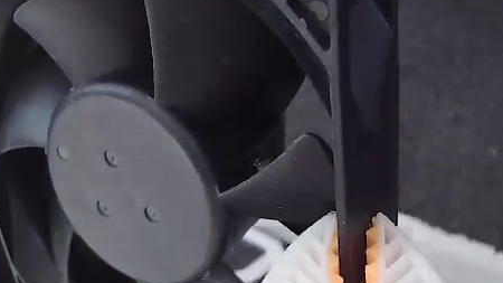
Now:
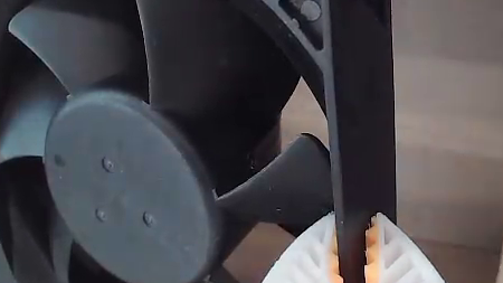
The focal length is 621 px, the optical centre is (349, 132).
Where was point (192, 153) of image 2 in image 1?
moved
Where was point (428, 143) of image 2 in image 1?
out of view
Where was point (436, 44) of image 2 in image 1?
out of view
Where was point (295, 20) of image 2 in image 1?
moved
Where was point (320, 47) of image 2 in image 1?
moved
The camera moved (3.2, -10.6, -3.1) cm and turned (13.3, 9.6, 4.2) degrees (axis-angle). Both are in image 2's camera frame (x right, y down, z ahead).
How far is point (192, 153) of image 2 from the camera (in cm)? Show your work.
In image 1: it moved, so can't triangulate
Estimated depth ≈ 13.3 cm
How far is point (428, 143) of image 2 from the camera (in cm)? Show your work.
In image 1: out of view, so can't triangulate
Estimated depth ≈ 23.5 cm
